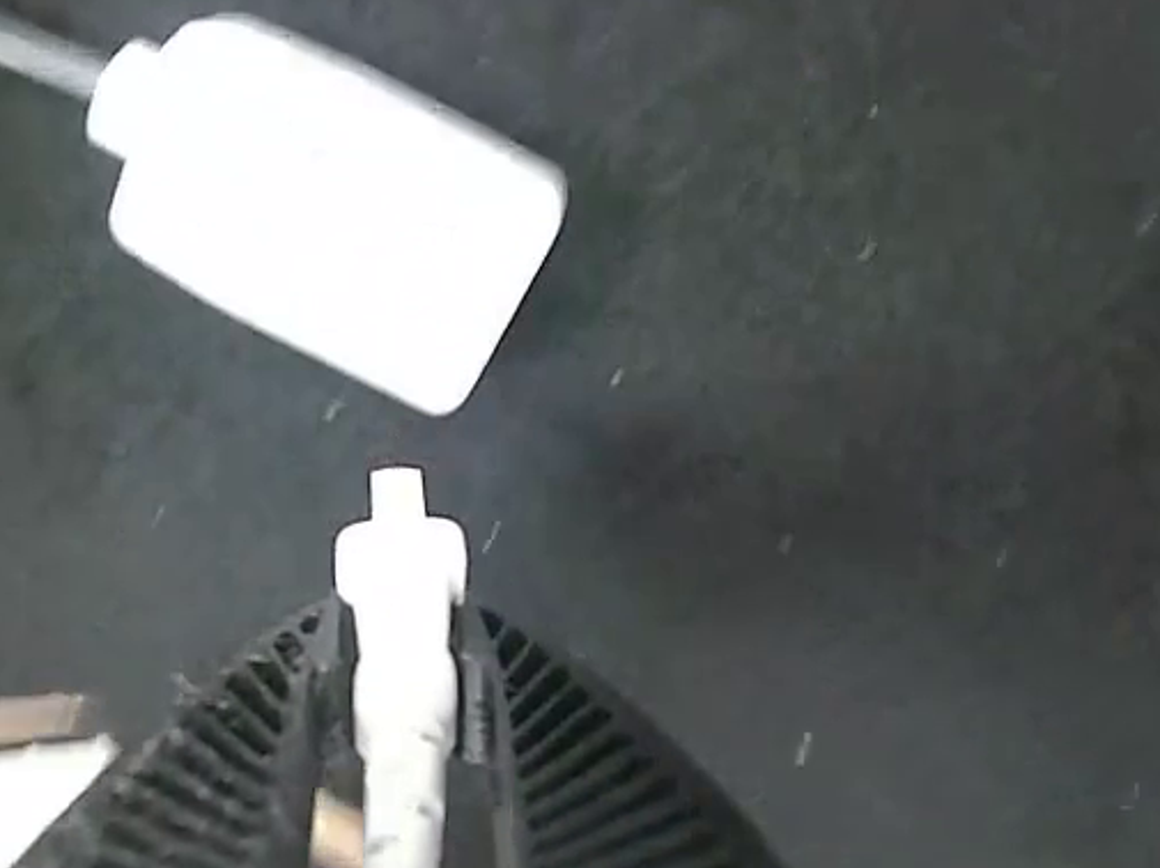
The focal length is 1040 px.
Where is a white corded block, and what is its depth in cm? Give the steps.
Pixel: (297, 189)
Edge pixels: (98, 85), (515, 305)
Apparent size = √((515 - 98)² + (305 - 85)²) = 471 px
Physical size ≈ 5.9 cm
Distance = focal length × physical size / apparent size = 1040 × 5.9 / 471 = 13.0 cm
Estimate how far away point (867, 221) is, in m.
0.137
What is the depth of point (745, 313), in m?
0.144
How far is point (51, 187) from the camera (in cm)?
14.2
